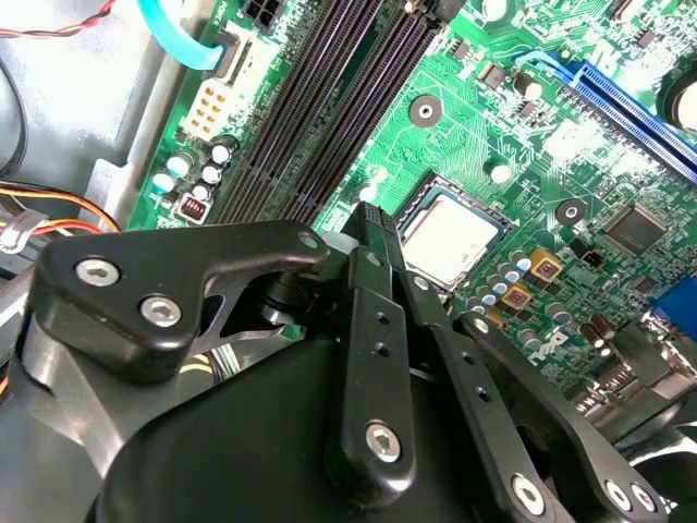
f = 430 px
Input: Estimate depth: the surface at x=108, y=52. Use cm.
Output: 16.4 centimeters, roughly.
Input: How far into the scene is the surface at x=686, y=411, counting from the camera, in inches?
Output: It's roughly 6.3 inches from the lens.
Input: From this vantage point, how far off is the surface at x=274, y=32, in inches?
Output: Looks like 5.7 inches.
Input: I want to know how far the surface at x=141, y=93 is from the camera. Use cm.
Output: 17.1 centimeters.
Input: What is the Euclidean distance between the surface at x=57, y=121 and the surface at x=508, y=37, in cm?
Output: They're about 17.9 centimeters apart.
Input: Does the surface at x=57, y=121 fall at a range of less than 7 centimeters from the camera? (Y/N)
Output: N
